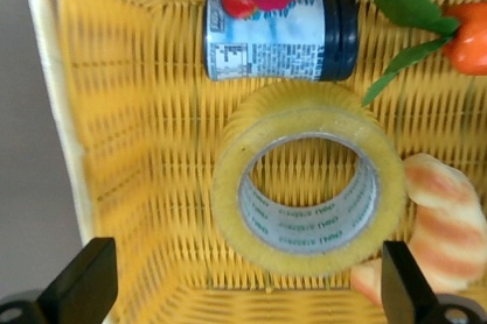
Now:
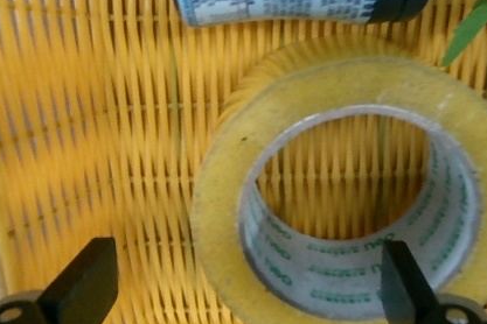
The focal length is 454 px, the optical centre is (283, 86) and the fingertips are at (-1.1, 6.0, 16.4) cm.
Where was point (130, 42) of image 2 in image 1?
[168, 78]
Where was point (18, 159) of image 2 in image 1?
[103, 154]
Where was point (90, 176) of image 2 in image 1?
[139, 163]
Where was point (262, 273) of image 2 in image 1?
[250, 226]
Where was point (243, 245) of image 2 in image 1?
[240, 209]
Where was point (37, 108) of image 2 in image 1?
[114, 123]
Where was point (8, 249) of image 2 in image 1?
[97, 209]
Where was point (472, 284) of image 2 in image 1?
[374, 235]
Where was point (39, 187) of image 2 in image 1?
[113, 171]
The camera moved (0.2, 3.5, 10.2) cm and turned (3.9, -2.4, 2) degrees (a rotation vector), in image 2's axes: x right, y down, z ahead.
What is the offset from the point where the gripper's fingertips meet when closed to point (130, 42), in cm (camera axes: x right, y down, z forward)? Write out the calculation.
In image 1: (168, 78)
Lens distortion: small
Corrected for the turn = (168, 78) rotated by (-3.9, 2.4, -2) degrees = (188, 113)
Disparity in y = 113 - 42 = 71 px
Pixels from centre = 113 - 86 = 27 px
Depth = (focal length * move down - pixels from centre * move ahead) / disparity = (454 * 3.5 - 27 * 10.2) / 71 = (1589 - 275.4) / 71 = 1313.6 / 71 = 18.5 cm
Right of the camera = (x - centre x) * depth / focal length = (130 - 283) * 18.5 / 454 = -6.2 cm
Down from the camera = (y - centre y) * depth / focal length = (42 - 86) * 18.5 / 454 = -1.8 cm
Offset = (right, down, depth) - fingertips = (-6.2, -1.8, 18.5) - (-1.1, 6.0, 16.4) = (-5.1, -7.8, 2.1) cm
Between the fingers? no
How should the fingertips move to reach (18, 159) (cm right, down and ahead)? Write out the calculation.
In image 1: (103, 154)
Lens distortion: small
Corrected for the turn = (103, 154) rotated by (-3.9, 2.4, -2) degrees = (125, 191)
Disparity in x = 125 - 18 = 107 px
Pixels from centre = 125 - 283 = -158 px
Depth = (focal length * move right - pixels from centre * move ahead) / disparity = (454 * 0.2 - (-158) * 10.2) / 107 = (90.8 - (-1611.6)) / 107 = 1702.4 / 107 = 15.9 cm
Right of the camera = (x - centre x) * depth / focal length = (18 - 283) * 15.9 / 454 = -9.3 cm
Down from the camera = (y - centre y) * depth / focal length = (159 - 86) * 15.9 / 454 = 2.6 cm
Offset = (right, down, depth) - fingertips = (-9.3, 2.6, 15.9) - (-1.1, 6.0, 16.4) = (-8.2, -3.4, -0.5) cm
Between the fingers? no
